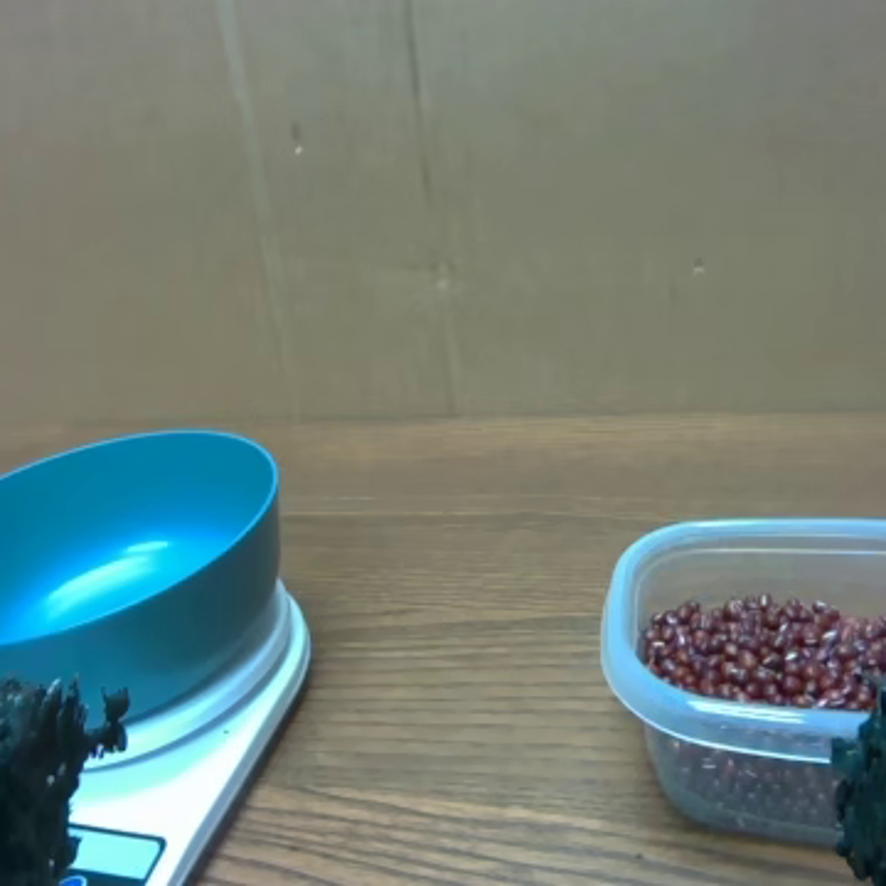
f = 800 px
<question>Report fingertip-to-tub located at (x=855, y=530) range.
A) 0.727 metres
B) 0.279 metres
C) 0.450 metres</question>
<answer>B) 0.279 metres</answer>
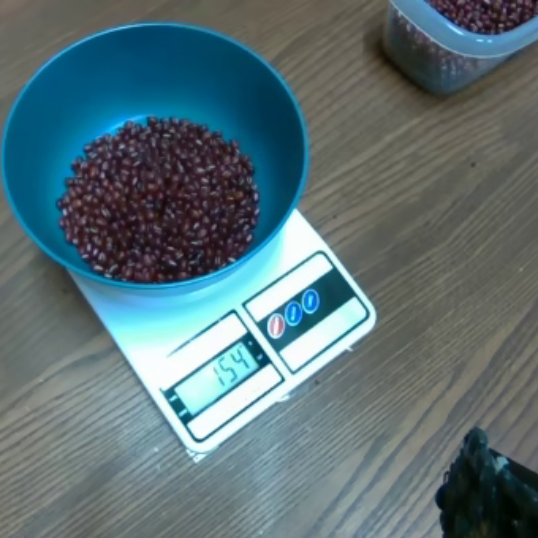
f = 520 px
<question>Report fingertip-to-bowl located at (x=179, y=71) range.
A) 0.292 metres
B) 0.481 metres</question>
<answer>A) 0.292 metres</answer>
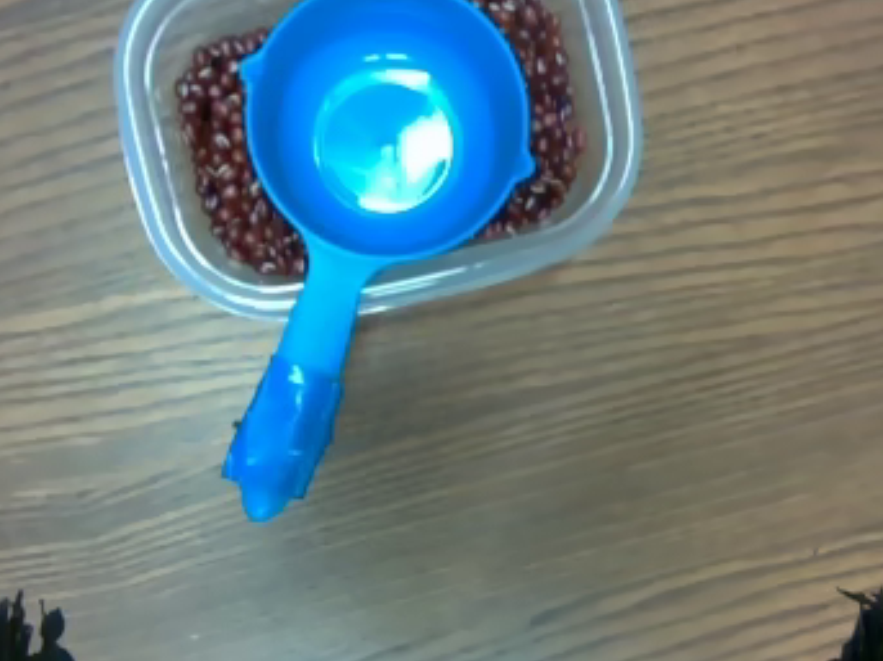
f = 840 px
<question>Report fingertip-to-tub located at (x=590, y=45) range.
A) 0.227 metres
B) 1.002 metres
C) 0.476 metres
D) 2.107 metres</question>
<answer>A) 0.227 metres</answer>
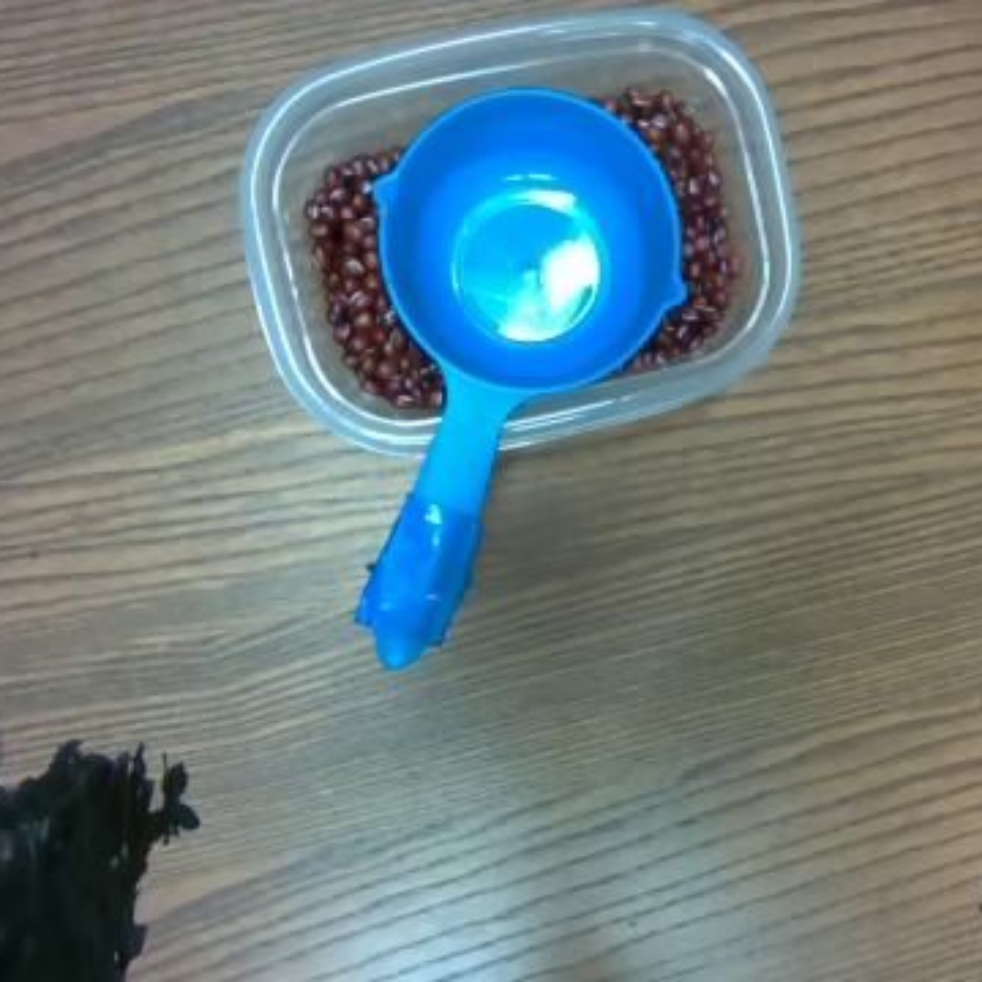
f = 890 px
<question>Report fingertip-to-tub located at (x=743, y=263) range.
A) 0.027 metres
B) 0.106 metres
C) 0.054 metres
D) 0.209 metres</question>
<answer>D) 0.209 metres</answer>
